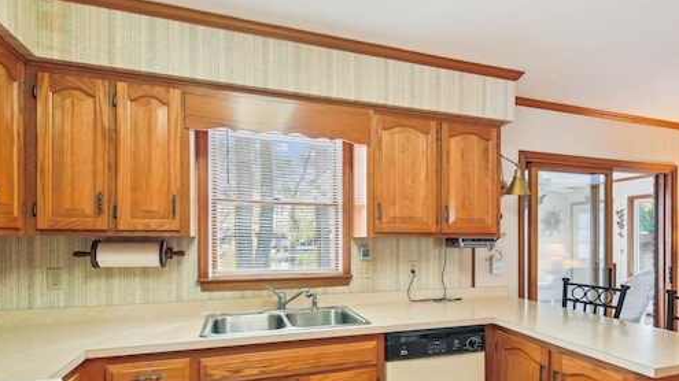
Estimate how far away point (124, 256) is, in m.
2.184
